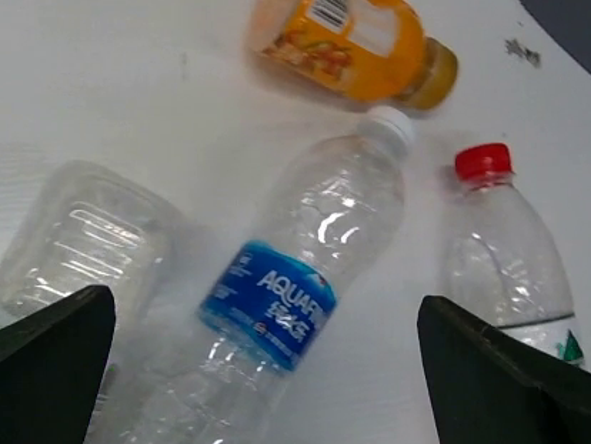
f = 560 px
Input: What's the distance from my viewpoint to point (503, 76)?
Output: about 38.6 cm
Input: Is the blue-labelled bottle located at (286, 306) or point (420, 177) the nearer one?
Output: the blue-labelled bottle located at (286, 306)
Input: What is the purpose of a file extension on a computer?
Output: A file extension indicates the type of a file, which helps the computer to choose a suitable program to open it.
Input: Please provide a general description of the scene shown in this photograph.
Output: Several plastic bottles and other plastic packaging lie on a pale, flat surface. Two dark gripper fingers extend into view from the lower corners of the picture.
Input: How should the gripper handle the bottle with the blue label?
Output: It should grasp the bottle across its body with light pressure, as the thin plastic may be crushed easily.
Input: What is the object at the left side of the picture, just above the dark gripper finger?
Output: It is a clear plastic container with rounded corners.
